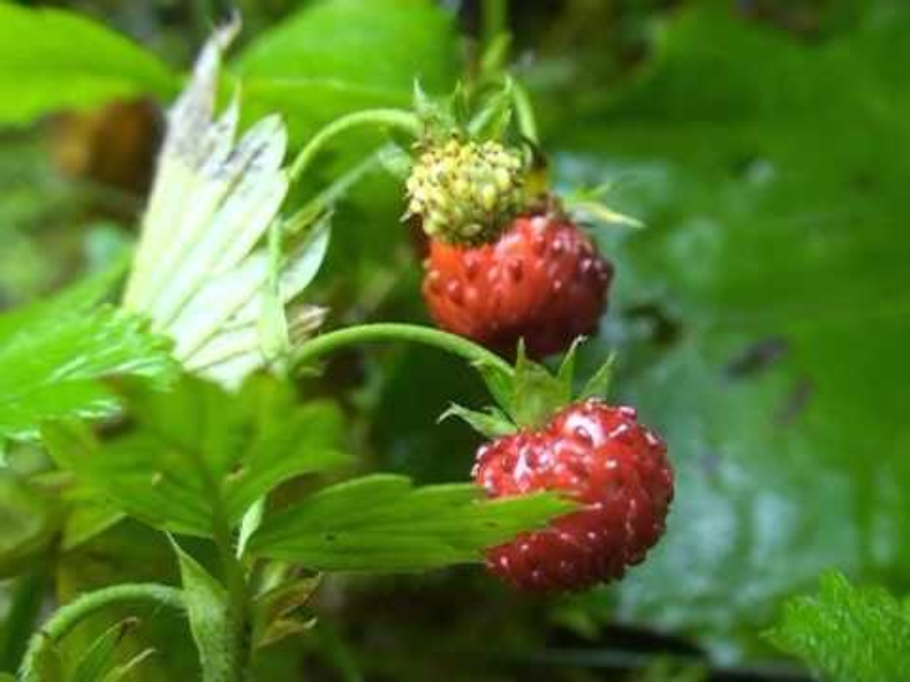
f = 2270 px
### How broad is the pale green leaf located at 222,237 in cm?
1.3 cm

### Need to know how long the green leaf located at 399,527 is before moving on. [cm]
1.9 cm

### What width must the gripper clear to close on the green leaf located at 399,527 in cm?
0.6 cm

